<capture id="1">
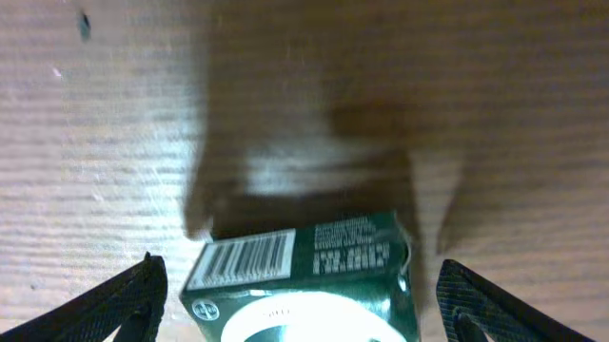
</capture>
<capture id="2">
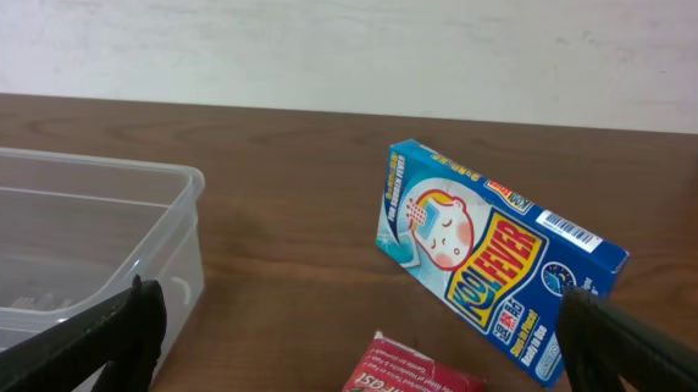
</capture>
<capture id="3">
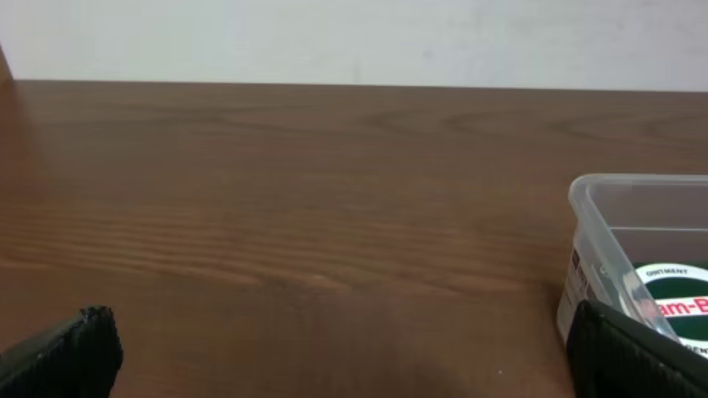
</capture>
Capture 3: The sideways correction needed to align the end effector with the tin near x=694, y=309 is 168 mm right.
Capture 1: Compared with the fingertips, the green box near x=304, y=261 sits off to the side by 1 mm right.
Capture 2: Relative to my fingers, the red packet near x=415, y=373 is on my right.
